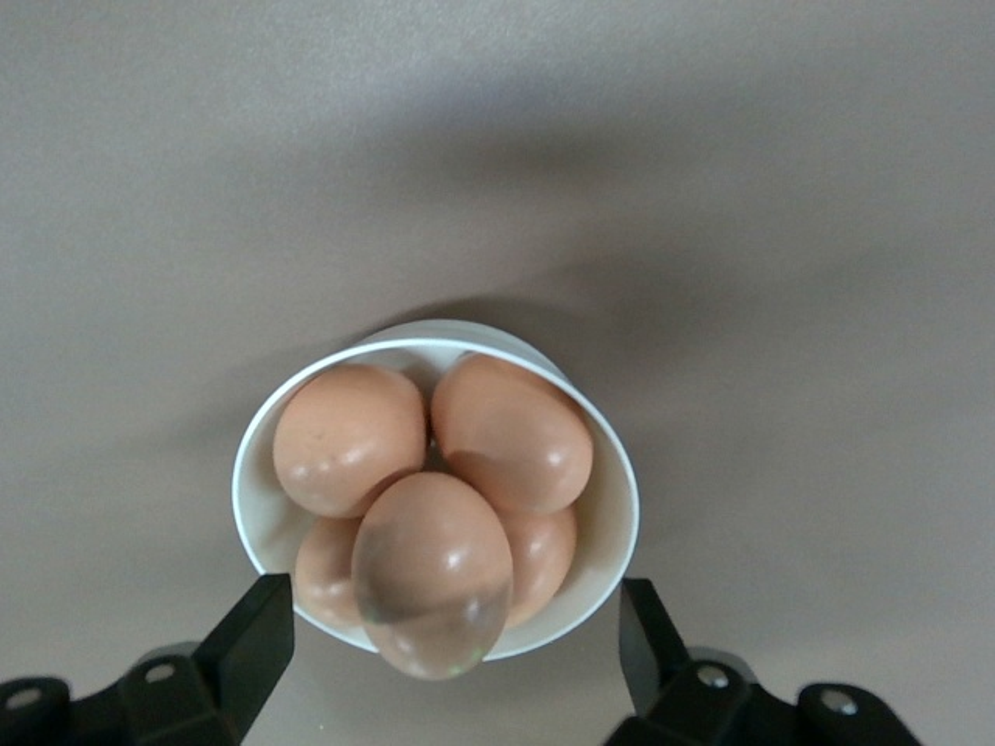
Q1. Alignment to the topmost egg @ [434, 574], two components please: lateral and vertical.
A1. Left by 0.6 centimetres; up by 1.1 centimetres.

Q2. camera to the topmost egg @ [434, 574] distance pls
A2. About 15.1 centimetres.

